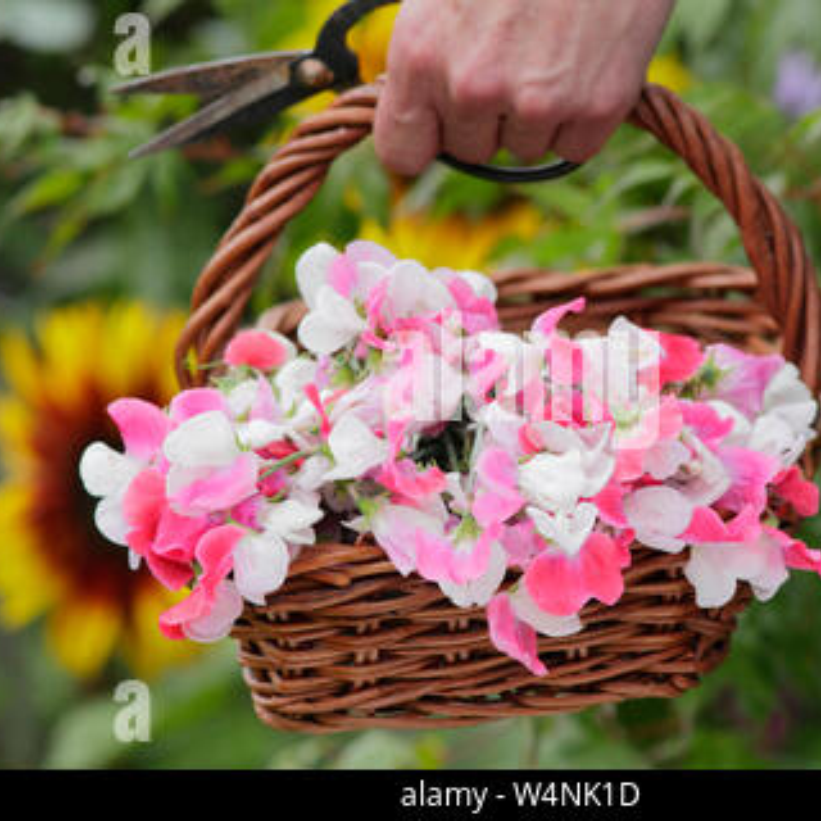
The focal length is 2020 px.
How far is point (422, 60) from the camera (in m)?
0.582
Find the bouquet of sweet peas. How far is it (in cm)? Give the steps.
Position in the image: (460, 457)
Endpoints: (85, 452), (799, 457)
Size in the image = √((799 - 85)² + (457 - 452)²) = 714 px
Actual size ≈ 20.3 cm
Depth = focal length × actual size / size in the image = 2020 × 20.3 / 714 = 57.4 cm
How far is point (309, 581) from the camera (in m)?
0.567
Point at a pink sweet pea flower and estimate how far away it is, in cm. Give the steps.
Position in the image: (124, 465)
Endpoints: (101, 532), (142, 401)
Size in the image = √((142 - 101)² + (532 - 401)²) = 137 px
Actual size ≈ 4.0 cm
Depth = focal length × actual size / size in the image = 2020 × 4.0 / 137 = 59.0 cm
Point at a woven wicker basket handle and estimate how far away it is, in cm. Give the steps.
Position in the image: (655, 116)
Endpoints: (234, 224), (799, 239)
Size in the image = √((799 - 234)² + (239 - 224)²) = 565 px
Actual size ≈ 17.5 cm
Depth = focal length × actual size / size in the image = 2020 × 17.5 / 565 = 62.6 cm
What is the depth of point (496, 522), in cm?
55.3
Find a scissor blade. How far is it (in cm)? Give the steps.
Position in the image: (211, 75)
Endpoints: (116, 93), (306, 55)
Size in the image = √((306 - 116)² + (93 - 55)²) = 194 px
Actual size ≈ 6.3 cm
Depth = focal length × actual size / size in the image = 2020 × 6.3 / 194 = 65.6 cm
